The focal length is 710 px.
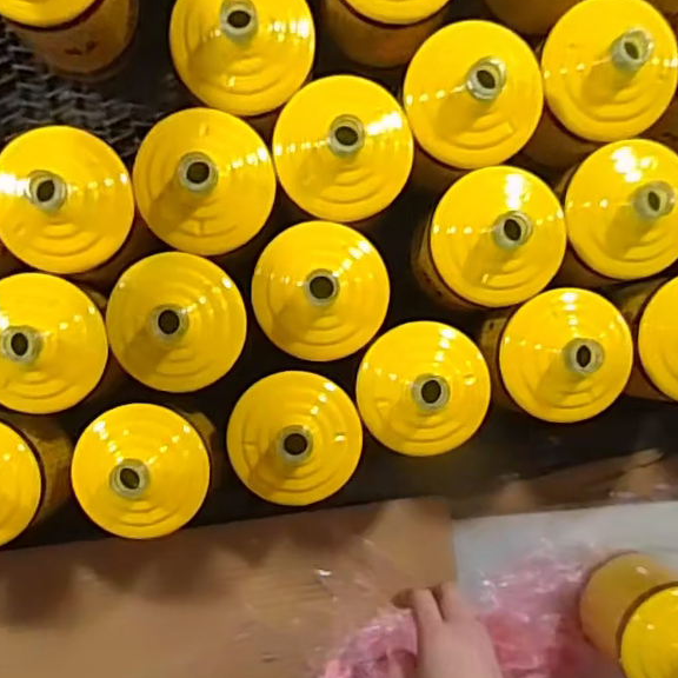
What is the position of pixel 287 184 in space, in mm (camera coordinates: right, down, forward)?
(-36, -107, 518)

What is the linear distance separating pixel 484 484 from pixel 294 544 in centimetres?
18.6

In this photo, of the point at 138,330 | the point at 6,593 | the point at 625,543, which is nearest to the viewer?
the point at 138,330

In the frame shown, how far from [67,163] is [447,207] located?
0.867ft

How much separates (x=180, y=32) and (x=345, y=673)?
0.546m

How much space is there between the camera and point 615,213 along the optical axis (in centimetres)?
51.4

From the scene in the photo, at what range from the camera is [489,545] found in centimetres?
65.5

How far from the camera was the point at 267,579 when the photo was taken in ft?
2.074

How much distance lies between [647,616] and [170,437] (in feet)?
1.332

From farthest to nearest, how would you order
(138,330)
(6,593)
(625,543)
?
(625,543) > (6,593) > (138,330)

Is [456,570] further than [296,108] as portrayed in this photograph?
Yes

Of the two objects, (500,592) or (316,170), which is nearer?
(316,170)

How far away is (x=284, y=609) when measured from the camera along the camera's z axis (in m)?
0.635

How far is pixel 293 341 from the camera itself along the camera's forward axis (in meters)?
0.507

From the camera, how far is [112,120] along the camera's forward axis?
0.641m

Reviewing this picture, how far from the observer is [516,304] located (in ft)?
1.742

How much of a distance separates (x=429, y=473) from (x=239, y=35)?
386mm

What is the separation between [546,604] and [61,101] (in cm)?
62.9

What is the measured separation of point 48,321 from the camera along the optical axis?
0.499 m

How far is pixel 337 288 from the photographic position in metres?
0.498

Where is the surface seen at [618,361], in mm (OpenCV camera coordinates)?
(207, 19, 526)

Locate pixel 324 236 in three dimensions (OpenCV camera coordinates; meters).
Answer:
(-0.011, -0.070, 0.514)

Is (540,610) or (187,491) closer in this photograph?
(187,491)
